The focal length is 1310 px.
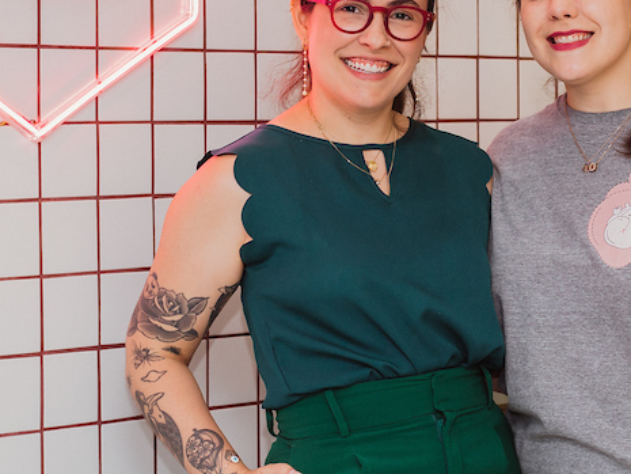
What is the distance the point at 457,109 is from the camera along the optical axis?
2671 millimetres

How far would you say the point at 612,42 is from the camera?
1.84m

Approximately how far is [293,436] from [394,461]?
0.16m

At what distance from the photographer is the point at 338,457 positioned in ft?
5.90

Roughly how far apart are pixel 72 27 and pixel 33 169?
25 cm

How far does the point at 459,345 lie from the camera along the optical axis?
188 cm

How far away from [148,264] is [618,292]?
2.86 ft

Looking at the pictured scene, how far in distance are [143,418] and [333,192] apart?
683mm

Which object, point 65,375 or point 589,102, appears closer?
point 589,102

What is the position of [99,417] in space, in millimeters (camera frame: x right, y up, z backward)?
(-363, -303, -2276)

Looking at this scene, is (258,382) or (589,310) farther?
(258,382)

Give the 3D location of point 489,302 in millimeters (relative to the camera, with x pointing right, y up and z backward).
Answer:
(250, -93, -1892)

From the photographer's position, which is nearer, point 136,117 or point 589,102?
point 589,102

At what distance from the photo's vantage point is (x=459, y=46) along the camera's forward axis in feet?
8.73

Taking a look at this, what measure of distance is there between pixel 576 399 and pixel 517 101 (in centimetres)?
108

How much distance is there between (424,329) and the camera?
1829 millimetres

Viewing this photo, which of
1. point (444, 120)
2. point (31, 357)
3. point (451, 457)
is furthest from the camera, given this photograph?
point (444, 120)

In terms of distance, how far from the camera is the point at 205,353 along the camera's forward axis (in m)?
2.40

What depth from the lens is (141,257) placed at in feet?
7.54

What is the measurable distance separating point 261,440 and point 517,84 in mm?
916

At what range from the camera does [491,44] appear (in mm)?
2709

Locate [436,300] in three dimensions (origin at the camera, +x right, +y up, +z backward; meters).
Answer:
(0.17, -0.09, -1.84)

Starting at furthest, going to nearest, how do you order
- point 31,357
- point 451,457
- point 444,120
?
point 444,120 > point 31,357 > point 451,457
